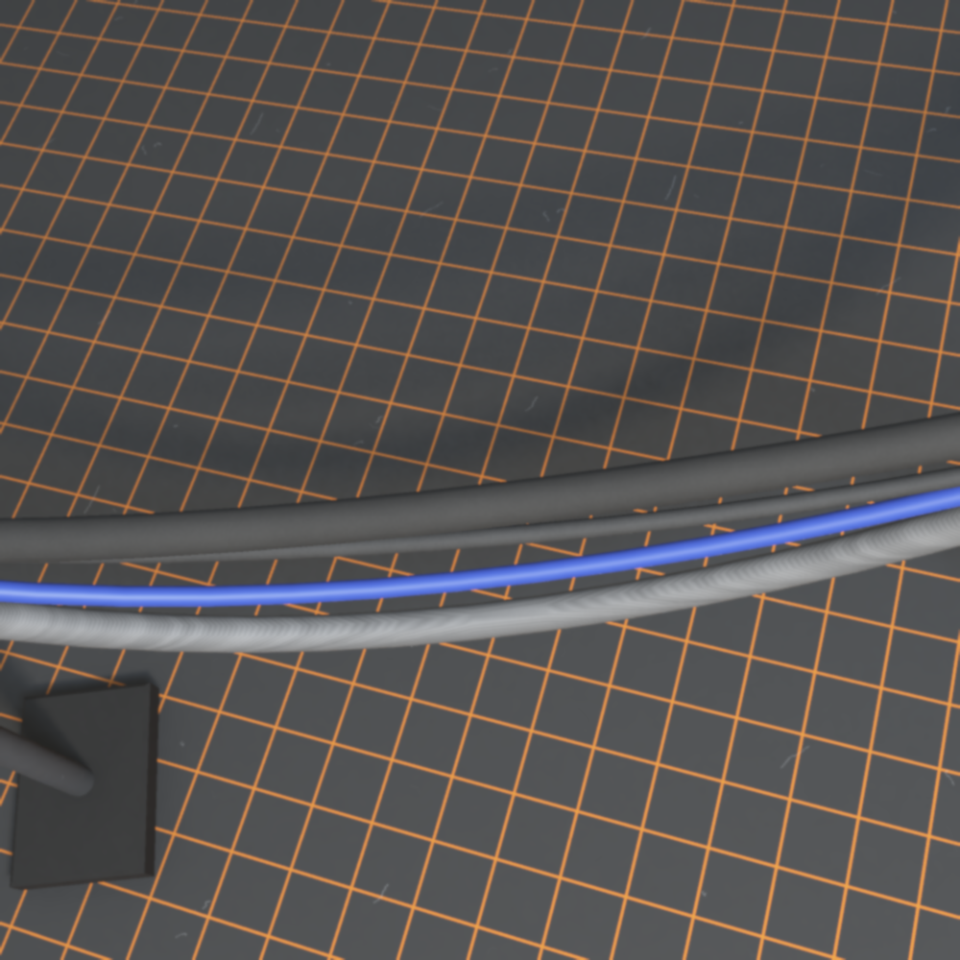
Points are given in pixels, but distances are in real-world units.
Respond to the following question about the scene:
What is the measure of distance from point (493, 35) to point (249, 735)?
1.296 feet

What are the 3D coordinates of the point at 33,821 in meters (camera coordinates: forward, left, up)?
(0.520, 0.186, -0.142)

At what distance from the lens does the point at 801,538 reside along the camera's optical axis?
325mm

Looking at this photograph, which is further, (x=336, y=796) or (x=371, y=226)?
(x=371, y=226)

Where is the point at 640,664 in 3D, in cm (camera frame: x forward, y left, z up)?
(52.8, -6.8, -7.8)

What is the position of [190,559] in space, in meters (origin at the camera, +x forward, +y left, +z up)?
(0.306, 0.071, -0.019)

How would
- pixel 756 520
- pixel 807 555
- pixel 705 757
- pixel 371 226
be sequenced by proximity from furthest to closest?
pixel 371 226
pixel 756 520
pixel 705 757
pixel 807 555

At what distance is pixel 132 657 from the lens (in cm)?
56.0

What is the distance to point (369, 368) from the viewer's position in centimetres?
60.5

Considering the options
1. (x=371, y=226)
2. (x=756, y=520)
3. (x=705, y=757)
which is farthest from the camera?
(x=371, y=226)

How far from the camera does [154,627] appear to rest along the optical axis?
1.163ft

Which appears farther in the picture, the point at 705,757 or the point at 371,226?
the point at 371,226

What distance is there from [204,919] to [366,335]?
27.6 cm

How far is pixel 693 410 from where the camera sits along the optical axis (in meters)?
0.573

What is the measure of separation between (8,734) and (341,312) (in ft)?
0.860

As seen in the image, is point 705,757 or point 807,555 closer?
point 807,555

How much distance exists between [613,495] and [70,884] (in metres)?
0.346

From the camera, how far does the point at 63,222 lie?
0.667 metres

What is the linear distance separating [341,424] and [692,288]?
18.0 centimetres

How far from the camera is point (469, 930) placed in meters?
0.493

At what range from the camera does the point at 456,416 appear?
58.8 centimetres

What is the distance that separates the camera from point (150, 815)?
1.708 feet
